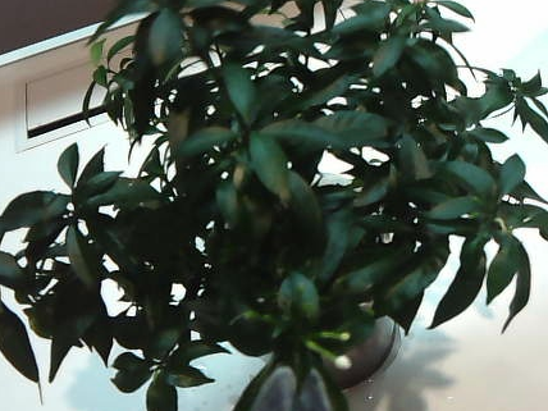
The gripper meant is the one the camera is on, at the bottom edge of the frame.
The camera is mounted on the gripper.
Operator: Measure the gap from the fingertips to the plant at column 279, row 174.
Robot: Approximately 7.6 centimetres.
